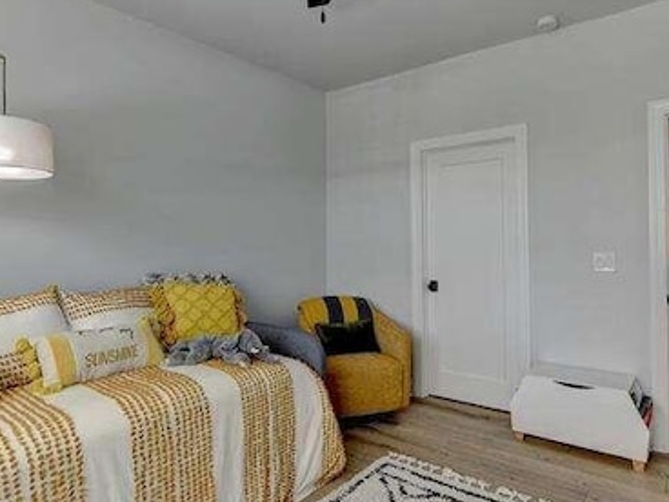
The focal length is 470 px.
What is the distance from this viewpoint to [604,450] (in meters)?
2.65

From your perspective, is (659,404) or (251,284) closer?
(659,404)

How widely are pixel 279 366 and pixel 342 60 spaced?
2363 millimetres

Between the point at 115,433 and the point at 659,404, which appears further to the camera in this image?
the point at 659,404

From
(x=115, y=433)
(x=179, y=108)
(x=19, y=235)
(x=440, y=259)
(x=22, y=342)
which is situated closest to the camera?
(x=115, y=433)

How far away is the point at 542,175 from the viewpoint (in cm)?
323

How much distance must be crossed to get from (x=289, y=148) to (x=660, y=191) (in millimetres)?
2591

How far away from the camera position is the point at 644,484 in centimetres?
243

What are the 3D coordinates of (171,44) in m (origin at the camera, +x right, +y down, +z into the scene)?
(-1.07, -1.35, 3.05)

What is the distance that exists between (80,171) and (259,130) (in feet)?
4.70

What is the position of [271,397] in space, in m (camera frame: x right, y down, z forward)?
(-0.30, 0.68, 2.21)

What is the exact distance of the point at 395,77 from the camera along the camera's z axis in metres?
3.87

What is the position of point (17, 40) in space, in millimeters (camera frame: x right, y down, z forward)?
(-1627, -1074, 2367)

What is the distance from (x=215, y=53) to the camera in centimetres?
332

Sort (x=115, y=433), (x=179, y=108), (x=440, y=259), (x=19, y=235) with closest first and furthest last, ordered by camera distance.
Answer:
1. (x=115, y=433)
2. (x=19, y=235)
3. (x=179, y=108)
4. (x=440, y=259)

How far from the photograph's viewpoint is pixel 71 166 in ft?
8.50

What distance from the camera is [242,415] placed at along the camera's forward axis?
2066 millimetres

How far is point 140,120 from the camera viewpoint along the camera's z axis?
2.90 metres

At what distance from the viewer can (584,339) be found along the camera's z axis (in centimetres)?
309

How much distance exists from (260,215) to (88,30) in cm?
165

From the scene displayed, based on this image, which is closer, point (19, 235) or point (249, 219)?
point (19, 235)

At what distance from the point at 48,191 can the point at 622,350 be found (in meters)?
3.46

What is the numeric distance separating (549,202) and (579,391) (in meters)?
1.23
